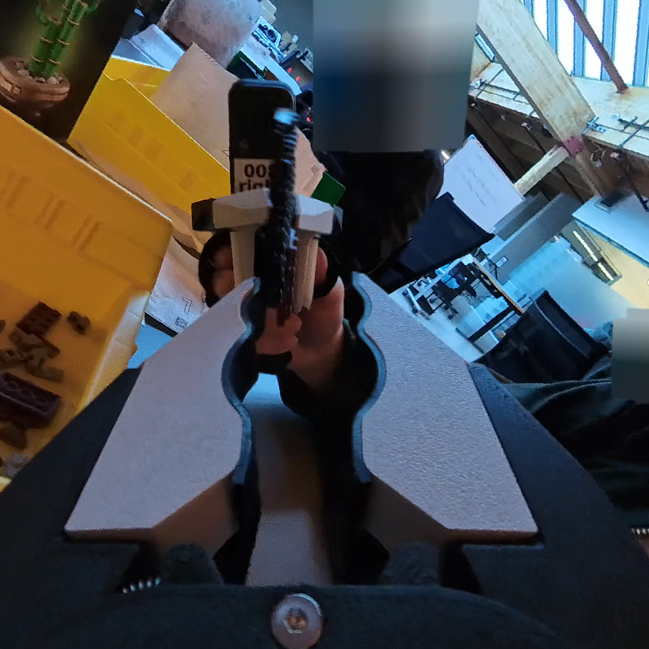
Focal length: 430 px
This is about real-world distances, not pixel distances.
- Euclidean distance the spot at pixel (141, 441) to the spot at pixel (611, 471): 432 mm.
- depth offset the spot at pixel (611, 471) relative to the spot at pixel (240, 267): 178 mm.
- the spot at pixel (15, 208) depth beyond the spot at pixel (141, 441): 188 mm.
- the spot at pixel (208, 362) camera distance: 95 mm.
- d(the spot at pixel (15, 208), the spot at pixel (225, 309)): 236 mm.
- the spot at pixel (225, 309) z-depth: 114 mm.
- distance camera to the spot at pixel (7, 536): 62 mm.
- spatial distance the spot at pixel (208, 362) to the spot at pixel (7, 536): 45 mm.
